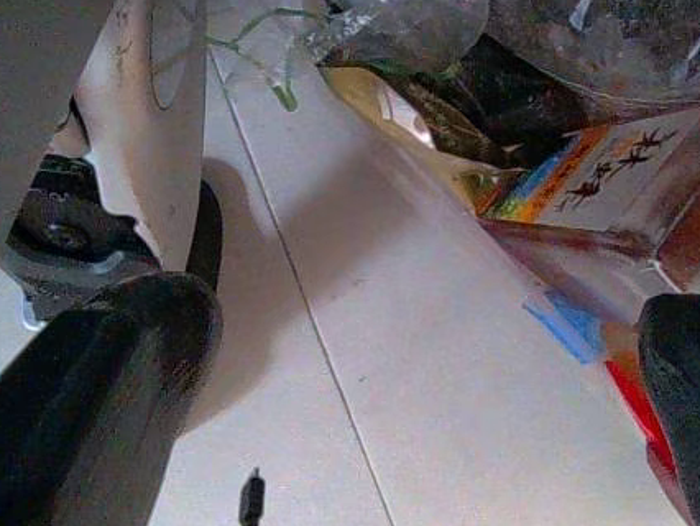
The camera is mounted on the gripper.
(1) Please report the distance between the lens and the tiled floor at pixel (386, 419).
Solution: About 53.3 cm.
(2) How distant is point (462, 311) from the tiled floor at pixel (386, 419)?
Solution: About 10.6 cm.
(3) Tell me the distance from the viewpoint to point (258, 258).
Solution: About 54.6 cm.
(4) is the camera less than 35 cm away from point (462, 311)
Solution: No.
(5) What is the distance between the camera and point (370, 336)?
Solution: About 53.9 cm.
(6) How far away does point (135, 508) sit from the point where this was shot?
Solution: About 7.7 cm.
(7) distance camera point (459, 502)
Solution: About 52.8 cm.
